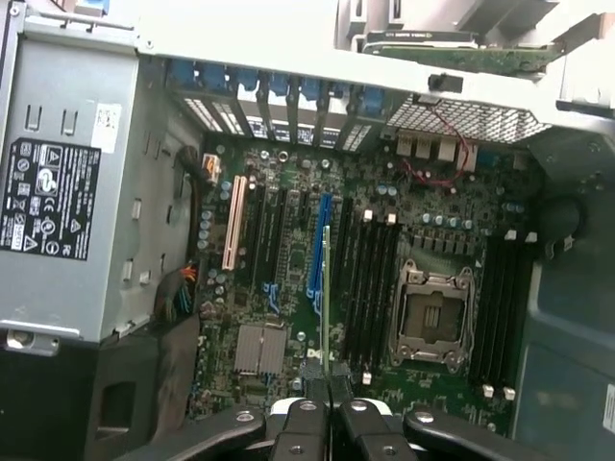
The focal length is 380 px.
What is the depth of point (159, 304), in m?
0.286
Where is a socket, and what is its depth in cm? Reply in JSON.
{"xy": [432, 312], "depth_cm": 35.9}
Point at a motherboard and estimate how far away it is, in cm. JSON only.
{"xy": [288, 288], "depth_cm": 35.9}
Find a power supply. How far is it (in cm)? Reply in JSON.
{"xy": [58, 192], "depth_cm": 21.0}
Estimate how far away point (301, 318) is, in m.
0.359
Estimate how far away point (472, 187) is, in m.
0.363
